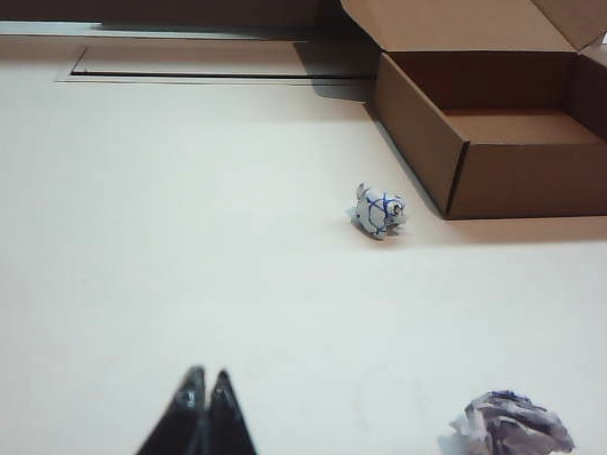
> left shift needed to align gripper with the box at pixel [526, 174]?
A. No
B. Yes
A
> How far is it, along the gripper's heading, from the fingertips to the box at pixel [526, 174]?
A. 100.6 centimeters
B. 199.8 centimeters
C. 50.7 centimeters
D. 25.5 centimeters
D
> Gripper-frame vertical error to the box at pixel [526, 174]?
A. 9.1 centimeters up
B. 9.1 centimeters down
B
